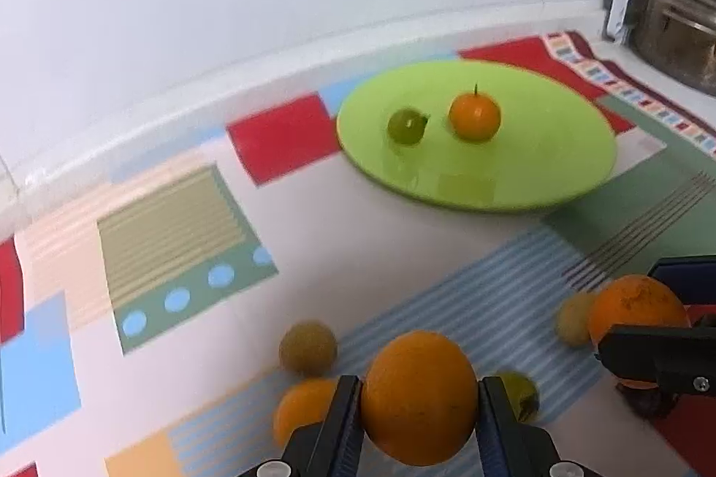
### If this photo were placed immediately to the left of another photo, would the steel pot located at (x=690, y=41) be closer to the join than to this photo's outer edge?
yes

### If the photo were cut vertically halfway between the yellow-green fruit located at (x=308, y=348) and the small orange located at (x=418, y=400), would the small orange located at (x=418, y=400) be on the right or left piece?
right

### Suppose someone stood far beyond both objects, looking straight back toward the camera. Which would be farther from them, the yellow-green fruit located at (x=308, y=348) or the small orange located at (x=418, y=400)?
the small orange

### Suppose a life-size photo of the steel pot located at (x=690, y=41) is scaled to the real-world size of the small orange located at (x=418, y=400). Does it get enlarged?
no

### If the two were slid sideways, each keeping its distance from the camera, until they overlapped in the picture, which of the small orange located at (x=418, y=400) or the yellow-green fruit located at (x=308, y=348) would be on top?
the small orange

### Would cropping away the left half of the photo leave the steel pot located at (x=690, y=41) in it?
yes

